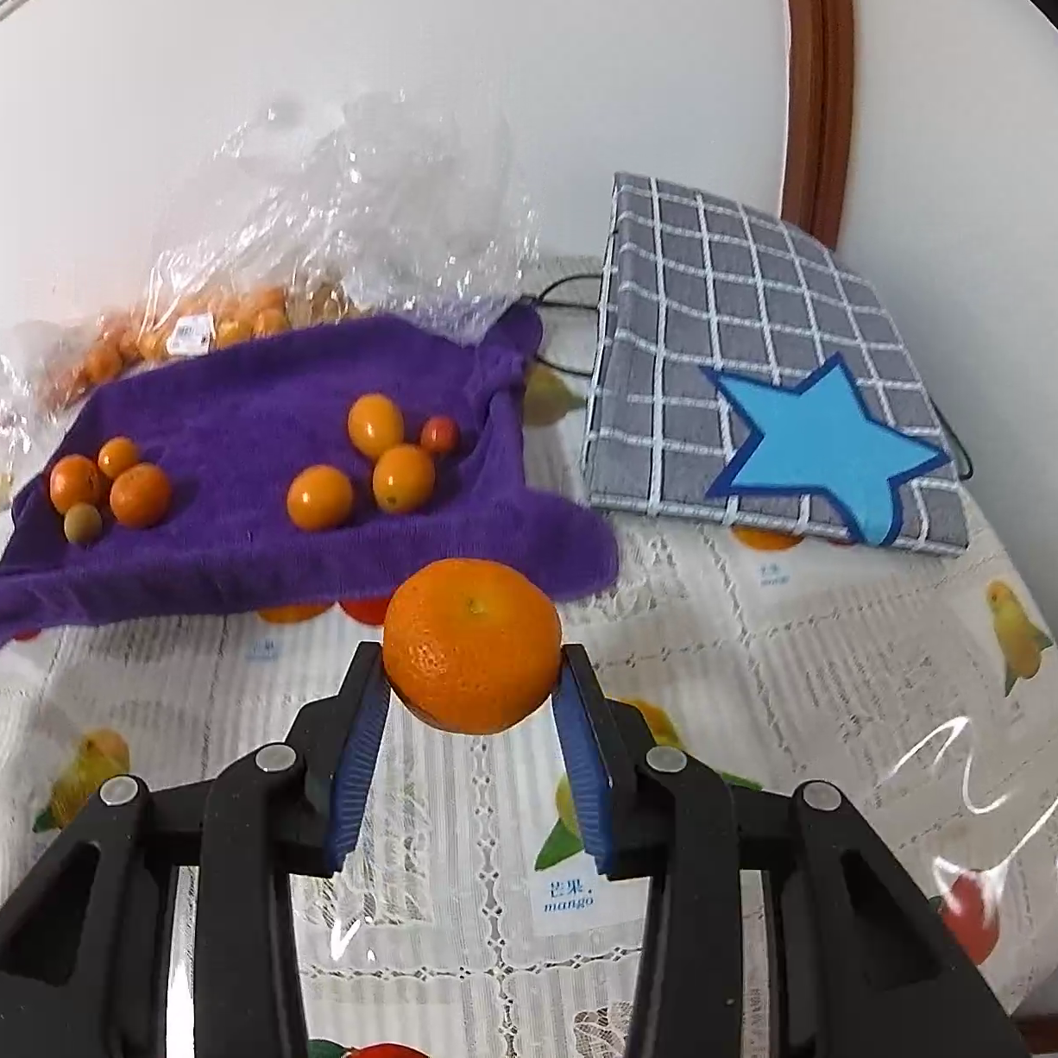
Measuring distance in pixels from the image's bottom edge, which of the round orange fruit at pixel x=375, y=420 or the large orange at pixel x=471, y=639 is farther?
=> The round orange fruit
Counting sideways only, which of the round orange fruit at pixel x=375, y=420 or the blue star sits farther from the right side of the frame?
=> The round orange fruit
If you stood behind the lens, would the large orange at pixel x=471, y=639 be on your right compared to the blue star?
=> No
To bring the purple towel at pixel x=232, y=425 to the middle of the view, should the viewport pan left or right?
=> Left
